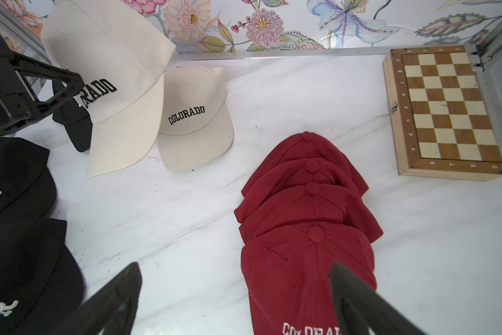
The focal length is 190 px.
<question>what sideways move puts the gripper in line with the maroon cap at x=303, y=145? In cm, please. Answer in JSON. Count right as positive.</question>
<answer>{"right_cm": 10.0}</answer>
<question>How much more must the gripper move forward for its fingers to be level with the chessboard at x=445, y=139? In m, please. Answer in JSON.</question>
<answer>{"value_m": 0.238}</answer>
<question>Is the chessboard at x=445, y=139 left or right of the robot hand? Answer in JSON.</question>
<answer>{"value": "right"}</answer>
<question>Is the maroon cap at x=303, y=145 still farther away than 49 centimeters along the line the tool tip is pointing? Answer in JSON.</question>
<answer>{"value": false}</answer>
